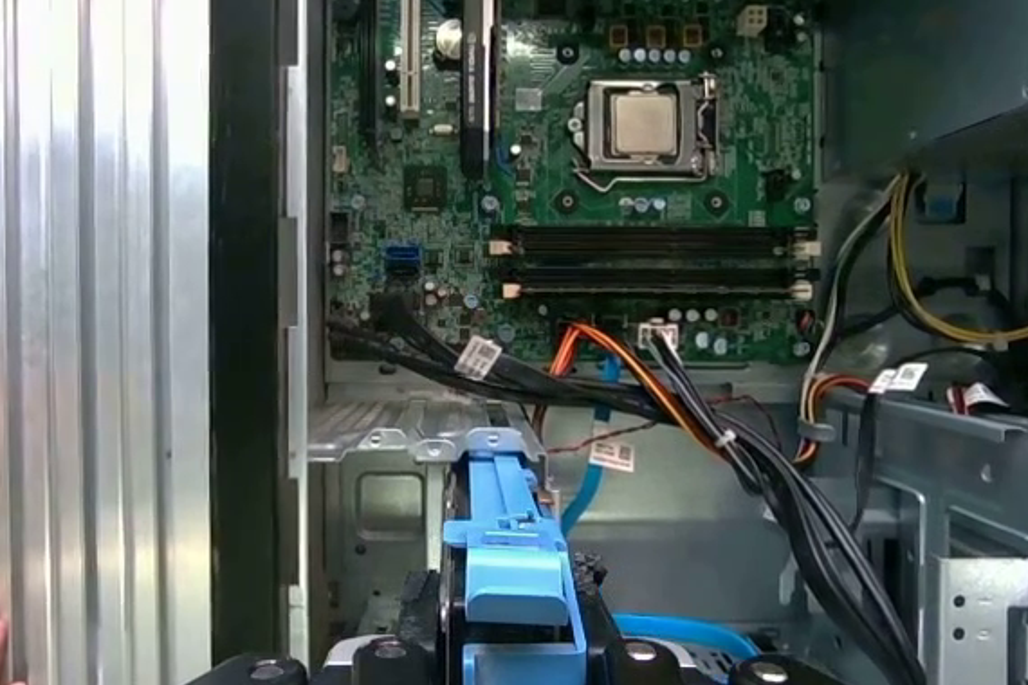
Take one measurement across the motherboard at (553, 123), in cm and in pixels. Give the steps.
Real span ≈ 24.4 cm
Opposite edges: (330, 123), (816, 123)
Apparent span = 816 - 330 = 486 px
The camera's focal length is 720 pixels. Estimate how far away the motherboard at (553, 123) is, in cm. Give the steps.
Distance from the camera = focal length × real span / apparent span = 720 × 24.4 / 486 = 36.1 cm
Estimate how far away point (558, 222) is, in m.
0.356
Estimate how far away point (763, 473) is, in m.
0.301
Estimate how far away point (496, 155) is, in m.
0.356
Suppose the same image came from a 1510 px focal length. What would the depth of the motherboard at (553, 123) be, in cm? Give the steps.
Distance from the camera = focal length × real span / apparent span = 1510 × 24.4 / 486 = 75.8 cm
